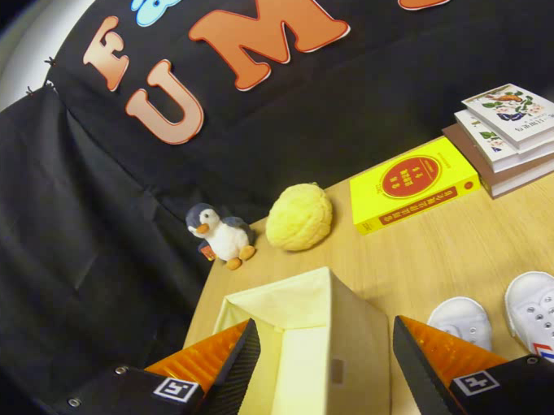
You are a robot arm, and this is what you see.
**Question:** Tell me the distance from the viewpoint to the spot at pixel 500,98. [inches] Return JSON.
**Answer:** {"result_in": 15.9}

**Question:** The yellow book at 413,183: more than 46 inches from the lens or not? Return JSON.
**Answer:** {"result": false}

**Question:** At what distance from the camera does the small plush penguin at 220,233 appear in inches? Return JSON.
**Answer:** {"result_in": 30.1}

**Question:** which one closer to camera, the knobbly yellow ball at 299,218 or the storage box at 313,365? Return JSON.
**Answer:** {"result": "storage box"}

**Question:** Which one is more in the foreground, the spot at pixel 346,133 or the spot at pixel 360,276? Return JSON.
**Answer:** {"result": "spot at pixel 360,276"}

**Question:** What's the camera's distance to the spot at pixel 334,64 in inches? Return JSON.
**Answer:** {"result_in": 23.6}

